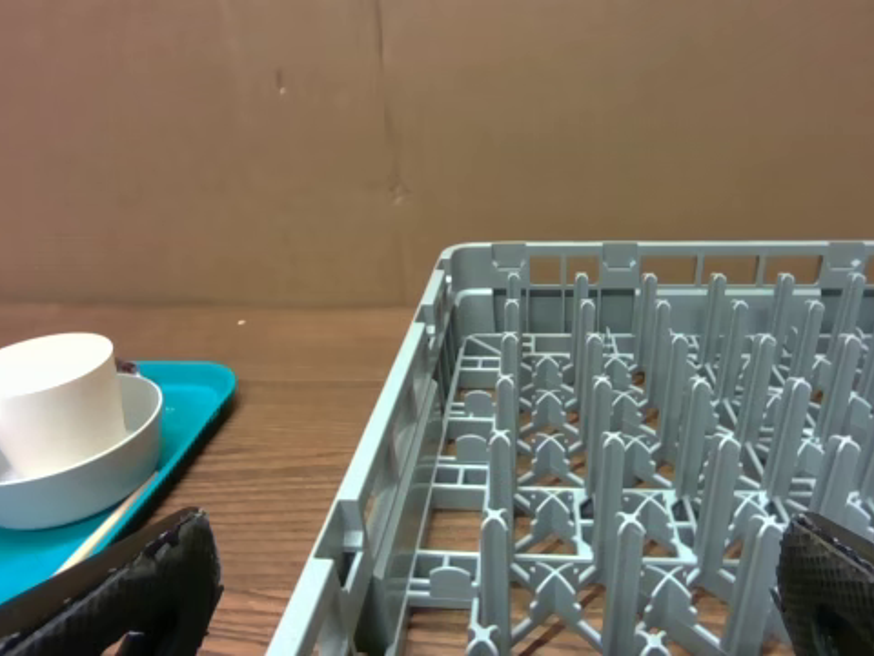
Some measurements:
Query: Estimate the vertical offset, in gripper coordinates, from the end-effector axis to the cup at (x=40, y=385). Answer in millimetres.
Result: 97 mm down
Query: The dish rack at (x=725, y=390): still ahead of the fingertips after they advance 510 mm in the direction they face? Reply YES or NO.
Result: NO
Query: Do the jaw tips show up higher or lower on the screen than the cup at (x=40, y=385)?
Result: lower
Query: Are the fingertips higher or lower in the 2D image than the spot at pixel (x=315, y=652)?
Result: higher
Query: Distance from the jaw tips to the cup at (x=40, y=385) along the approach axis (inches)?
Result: 8.4 in
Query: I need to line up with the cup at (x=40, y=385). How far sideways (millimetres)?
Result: 259 mm to the left
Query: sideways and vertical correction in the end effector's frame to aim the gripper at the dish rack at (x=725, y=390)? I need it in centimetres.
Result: 16.9 cm to the right and 15.5 cm down
